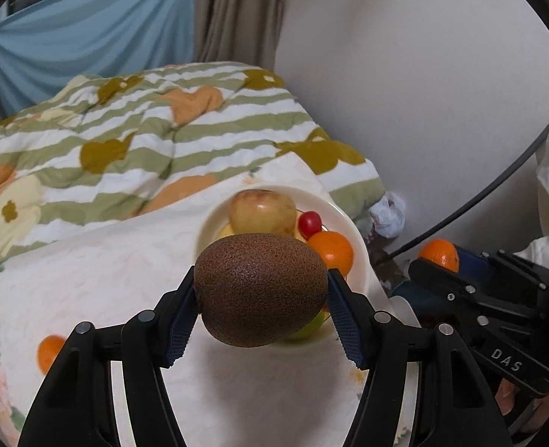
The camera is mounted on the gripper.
**Compute the depth of the surface at column 145, row 281 in camera coordinates.**
22.6 cm.

**What's the depth to the surface at column 122, row 304?**
20.4 cm.

**How far away from the viewer does the surface at column 232, row 371 sit?**
19.8 cm.

**depth of the surface at column 271, row 288**
8.3 cm.

